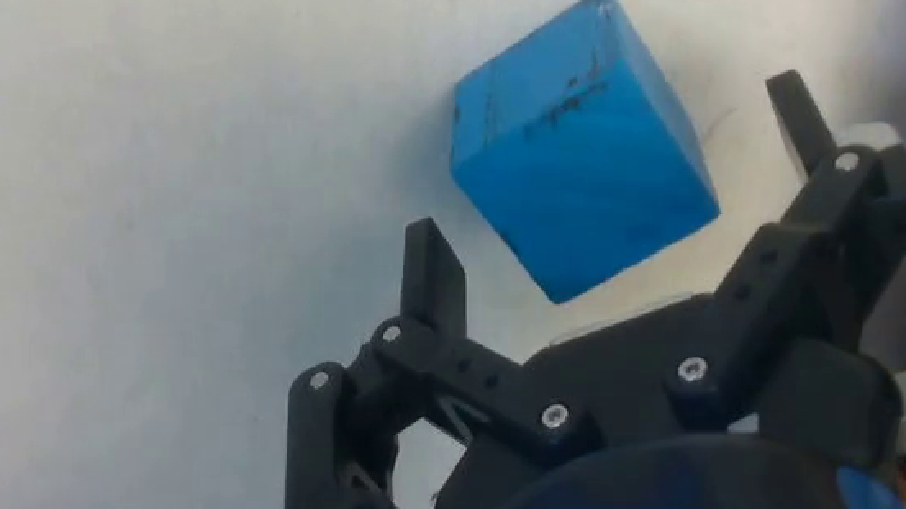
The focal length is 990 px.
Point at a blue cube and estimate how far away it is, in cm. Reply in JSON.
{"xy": [577, 156], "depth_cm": 23.2}
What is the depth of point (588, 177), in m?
0.236
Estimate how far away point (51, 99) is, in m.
0.284
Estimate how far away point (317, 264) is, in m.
0.315
